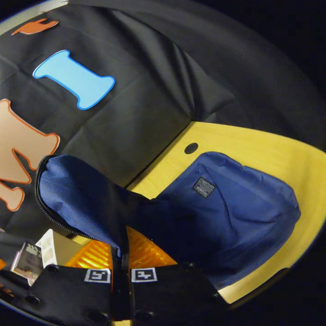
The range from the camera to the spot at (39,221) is 11 in.
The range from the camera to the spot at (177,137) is 20 in.
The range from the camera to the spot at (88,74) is 10 in.
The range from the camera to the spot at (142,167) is 19 in.
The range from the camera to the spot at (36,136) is 9 in.
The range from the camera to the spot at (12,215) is 8 in.
